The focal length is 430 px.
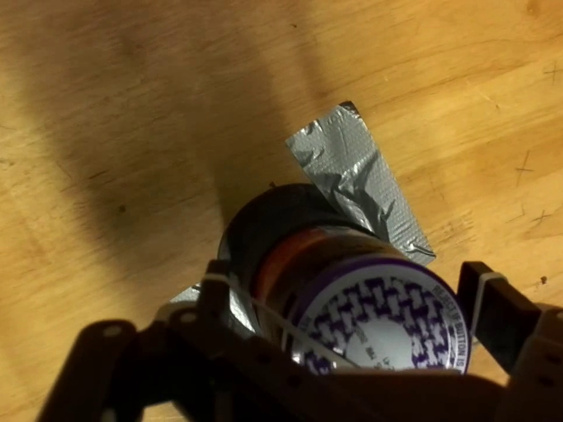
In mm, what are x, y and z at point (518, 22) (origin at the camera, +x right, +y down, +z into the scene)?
(151, -120, 282)

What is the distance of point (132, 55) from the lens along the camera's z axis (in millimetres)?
243

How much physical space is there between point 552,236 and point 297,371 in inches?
11.90

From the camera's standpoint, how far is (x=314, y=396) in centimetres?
7.9

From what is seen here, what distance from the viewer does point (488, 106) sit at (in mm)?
290

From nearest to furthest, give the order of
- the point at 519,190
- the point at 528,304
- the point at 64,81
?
the point at 528,304 → the point at 64,81 → the point at 519,190

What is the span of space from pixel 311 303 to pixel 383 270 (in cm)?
3.1

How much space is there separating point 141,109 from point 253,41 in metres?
0.077

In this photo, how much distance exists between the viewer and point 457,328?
0.169 meters

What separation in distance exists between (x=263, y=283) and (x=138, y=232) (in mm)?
106

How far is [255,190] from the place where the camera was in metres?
0.273

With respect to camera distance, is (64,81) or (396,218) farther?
(396,218)

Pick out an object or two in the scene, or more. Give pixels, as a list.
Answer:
- thin pale rubber band (312, 342)

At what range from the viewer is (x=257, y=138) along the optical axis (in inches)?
10.49

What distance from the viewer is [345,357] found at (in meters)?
0.164

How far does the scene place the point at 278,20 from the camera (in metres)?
0.255

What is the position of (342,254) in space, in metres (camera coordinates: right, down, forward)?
(0.025, 0.018, 0.176)

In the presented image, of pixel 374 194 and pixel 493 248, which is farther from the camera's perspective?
pixel 493 248
